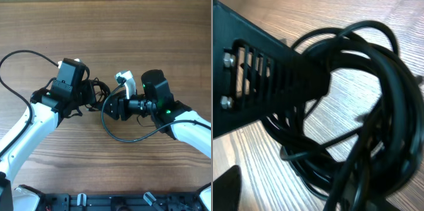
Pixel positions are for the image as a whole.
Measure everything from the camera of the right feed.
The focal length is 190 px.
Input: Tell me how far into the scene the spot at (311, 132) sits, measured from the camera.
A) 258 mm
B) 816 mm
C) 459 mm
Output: A) 258 mm
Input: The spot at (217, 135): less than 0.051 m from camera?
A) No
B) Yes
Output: A) No
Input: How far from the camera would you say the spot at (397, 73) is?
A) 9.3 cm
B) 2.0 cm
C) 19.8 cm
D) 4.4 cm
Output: A) 9.3 cm
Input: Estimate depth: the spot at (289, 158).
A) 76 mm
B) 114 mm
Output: B) 114 mm
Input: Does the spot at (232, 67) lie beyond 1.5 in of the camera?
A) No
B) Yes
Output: B) Yes
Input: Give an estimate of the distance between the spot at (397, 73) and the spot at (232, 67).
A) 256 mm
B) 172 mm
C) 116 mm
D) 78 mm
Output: D) 78 mm
